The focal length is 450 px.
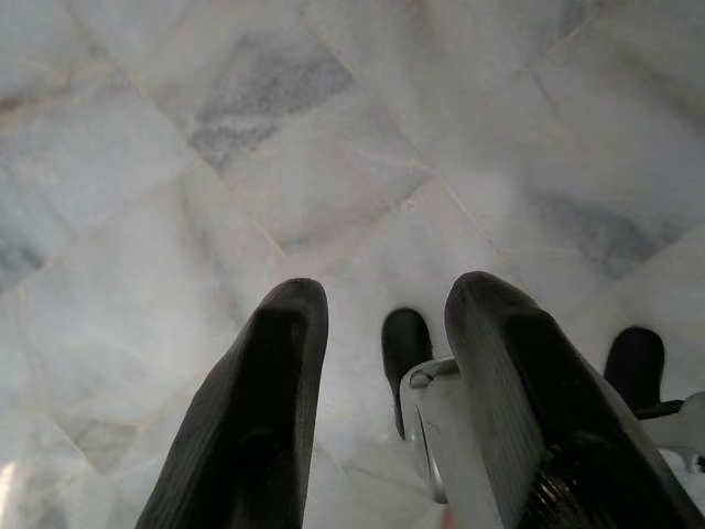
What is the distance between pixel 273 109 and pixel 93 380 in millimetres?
513

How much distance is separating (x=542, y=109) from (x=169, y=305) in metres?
0.64

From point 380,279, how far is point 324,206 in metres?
0.14

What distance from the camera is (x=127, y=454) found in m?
0.71

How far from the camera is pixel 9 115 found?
2.300 feet

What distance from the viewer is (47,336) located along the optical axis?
2.329 feet

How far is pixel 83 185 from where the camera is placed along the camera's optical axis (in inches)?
27.44

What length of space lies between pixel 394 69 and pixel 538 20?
0.22 metres

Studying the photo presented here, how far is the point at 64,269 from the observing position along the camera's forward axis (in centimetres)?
70.4

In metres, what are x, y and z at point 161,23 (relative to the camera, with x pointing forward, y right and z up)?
(0.681, -0.301, 0.368)

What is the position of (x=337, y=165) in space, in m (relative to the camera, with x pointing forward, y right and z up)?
(0.669, -0.030, 0.146)

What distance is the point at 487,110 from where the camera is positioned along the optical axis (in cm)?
65.3

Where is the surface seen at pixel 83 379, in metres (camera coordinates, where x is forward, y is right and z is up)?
(0.708, -0.439, -0.185)

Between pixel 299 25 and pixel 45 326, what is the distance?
616 millimetres

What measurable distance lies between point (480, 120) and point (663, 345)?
1.384 ft

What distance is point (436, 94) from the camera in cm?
65.7

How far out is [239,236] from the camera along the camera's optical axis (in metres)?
0.68

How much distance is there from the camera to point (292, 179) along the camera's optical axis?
0.67 m
